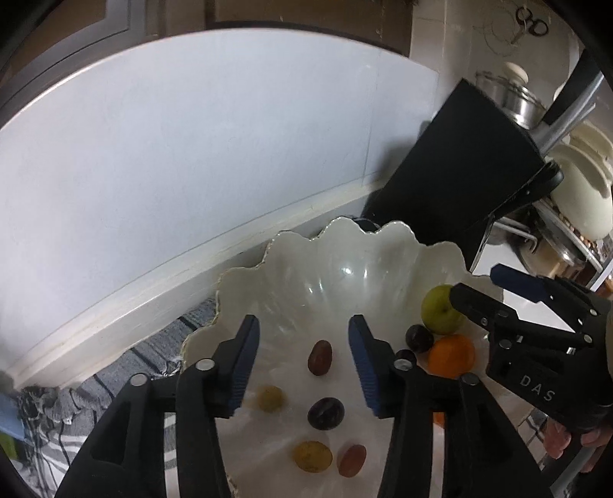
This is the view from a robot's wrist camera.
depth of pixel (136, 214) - 0.150 meters.
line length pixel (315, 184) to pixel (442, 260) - 0.165 meters.
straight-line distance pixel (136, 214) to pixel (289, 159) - 0.151 meters.
